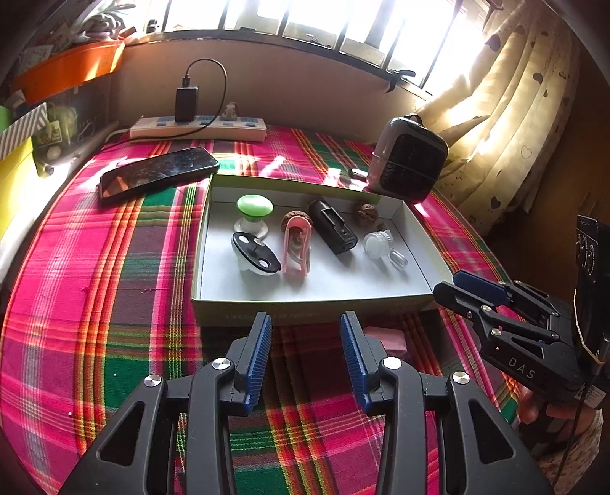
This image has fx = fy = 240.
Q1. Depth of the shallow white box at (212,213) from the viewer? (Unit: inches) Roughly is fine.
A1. Roughly 9 inches

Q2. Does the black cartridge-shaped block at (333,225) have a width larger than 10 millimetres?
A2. Yes

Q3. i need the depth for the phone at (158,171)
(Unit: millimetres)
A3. Roughly 235 millimetres

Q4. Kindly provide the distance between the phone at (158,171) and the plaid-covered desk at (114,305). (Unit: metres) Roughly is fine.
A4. Roughly 0.18 metres

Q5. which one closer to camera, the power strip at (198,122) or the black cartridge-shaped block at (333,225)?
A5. The black cartridge-shaped block

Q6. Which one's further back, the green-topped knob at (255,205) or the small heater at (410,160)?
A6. The small heater

